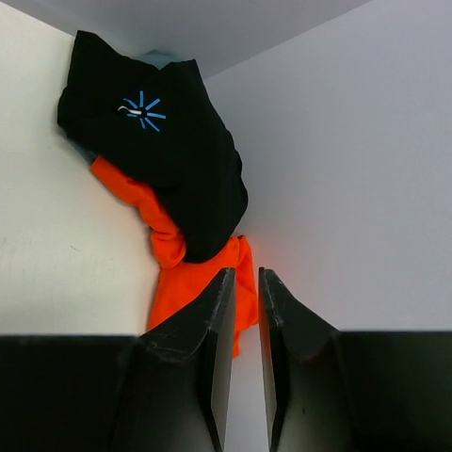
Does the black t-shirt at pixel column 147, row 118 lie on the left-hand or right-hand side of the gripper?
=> left
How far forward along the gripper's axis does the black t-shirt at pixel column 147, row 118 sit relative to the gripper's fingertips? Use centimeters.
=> 26.5
